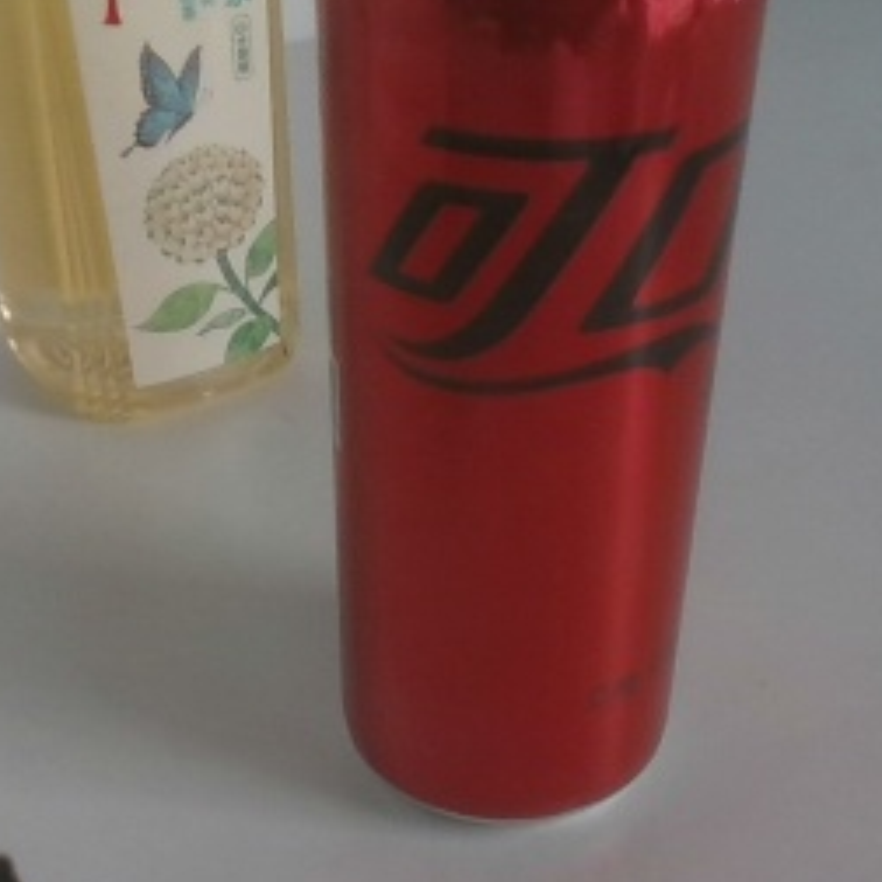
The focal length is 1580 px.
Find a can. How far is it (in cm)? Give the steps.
Position in the image: (530, 376)
Edge pixels: (337, 369), (708, 369)
Span in pixels = 708 − 337 = 371 px
Physical span ≈ 5.2 cm
Depth = focal length × physical span ÷ span in pixels = 1580 × 5.2 ÷ 371 = 22.1 cm
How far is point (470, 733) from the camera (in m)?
0.248
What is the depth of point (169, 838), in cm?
25.8
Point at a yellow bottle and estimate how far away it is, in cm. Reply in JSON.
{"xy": [127, 162], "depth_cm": 31.7}
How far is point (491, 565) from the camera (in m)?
0.225
